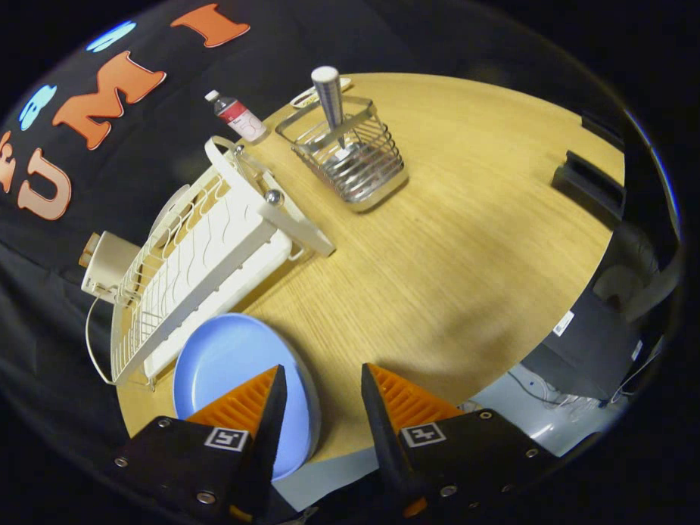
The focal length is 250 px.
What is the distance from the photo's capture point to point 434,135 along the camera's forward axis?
0.739 ft

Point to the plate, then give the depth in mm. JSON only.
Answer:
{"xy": [228, 365], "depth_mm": 196}

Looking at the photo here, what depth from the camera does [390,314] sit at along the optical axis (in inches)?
6.33

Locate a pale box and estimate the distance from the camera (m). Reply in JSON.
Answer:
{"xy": [110, 262], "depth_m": 0.387}

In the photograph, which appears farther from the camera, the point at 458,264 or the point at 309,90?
the point at 309,90

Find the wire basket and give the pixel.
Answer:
(349,156)

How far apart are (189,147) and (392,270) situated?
0.732 metres

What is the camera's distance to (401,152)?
235 mm

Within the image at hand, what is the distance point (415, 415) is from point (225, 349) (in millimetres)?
197

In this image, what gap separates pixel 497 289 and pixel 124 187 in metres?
0.918

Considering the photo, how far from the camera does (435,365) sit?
0.428 ft

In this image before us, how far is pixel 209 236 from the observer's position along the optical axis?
344 mm

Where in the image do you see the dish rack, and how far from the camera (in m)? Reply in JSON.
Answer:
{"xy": [197, 266], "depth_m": 0.320}

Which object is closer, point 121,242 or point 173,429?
point 173,429

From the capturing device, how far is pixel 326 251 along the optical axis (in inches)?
7.94

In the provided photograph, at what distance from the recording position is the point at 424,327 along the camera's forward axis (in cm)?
14.5

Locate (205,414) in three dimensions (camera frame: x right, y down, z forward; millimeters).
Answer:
(-58, 74, 72)

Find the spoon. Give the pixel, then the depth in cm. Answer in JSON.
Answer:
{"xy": [331, 100], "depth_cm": 11.0}

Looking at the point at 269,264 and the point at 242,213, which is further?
the point at 242,213

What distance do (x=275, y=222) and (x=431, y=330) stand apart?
0.125 m

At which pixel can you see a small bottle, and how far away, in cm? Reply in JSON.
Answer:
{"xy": [235, 116], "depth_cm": 37.8}

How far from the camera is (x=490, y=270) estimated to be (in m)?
0.141

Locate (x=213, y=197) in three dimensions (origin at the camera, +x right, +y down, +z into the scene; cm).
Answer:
(-27.9, -15.8, 44.2)
